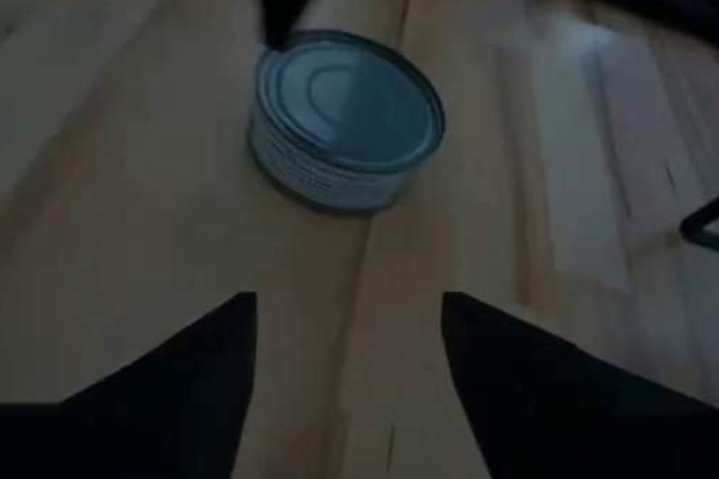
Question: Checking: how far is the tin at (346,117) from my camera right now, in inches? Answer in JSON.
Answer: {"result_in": 7.5}

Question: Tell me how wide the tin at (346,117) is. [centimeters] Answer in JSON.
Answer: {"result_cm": 7.7}

